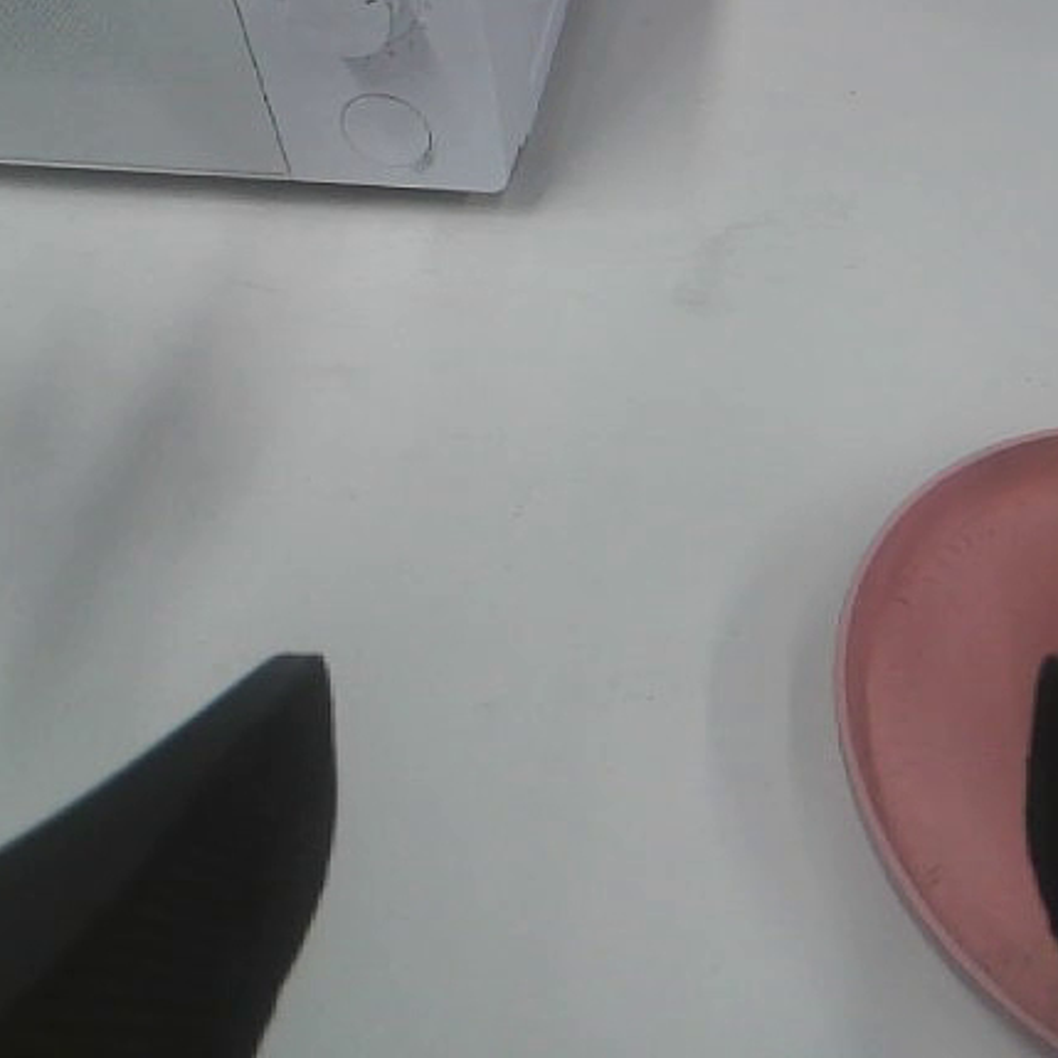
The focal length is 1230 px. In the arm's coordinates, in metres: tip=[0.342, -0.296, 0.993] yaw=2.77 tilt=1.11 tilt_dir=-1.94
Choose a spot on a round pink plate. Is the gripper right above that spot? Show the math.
Round pink plate: at (982, 667)
Going straight down, the gripper lands: below the picture
Gap right in the picture ≈ 0.096 m
Gap up in the picture ≈ 0.143 m
Picture right, in the arm's axes = (cos(yaw), sin(yaw)) = (cos(2.77), sin(2.77)) = (-0.932, 0.363)
Picture up, in the arm's axes = (-sin(yaw), cos(yaw)) = (-0.363, -0.932)
Move = gap right × picture right + gap up × picture up = 0.096 × (-0.932, 0.363) + 0.143 × (-0.363, -0.932) = (-0.141, -0.098) m
Target = tip + move = (0.342, -0.296) + (-0.141, -0.098) = (0.201, -0.394) m
Distance to move = √((-0.141)² + (-0.098)²) = 0.172 m
Lined up (within 0.02 m)? 0.172 ≥ 0.02, so no
